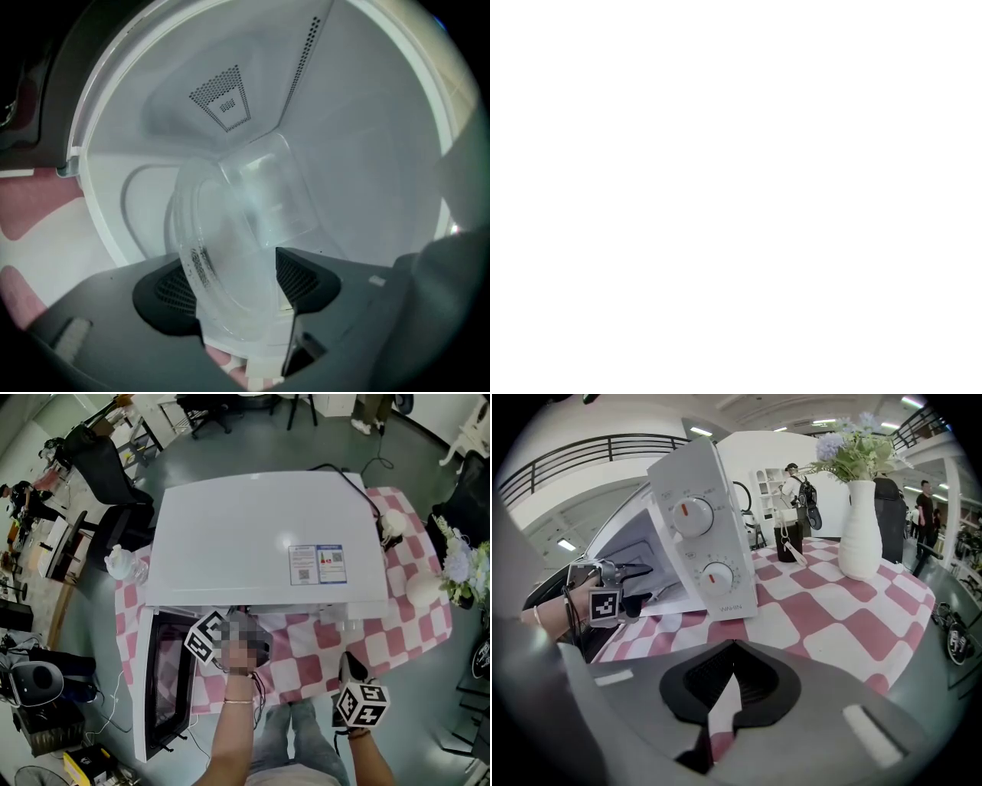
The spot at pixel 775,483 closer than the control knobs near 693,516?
no
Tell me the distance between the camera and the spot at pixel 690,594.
about 20.8 cm
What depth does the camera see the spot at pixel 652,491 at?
about 11.2 cm
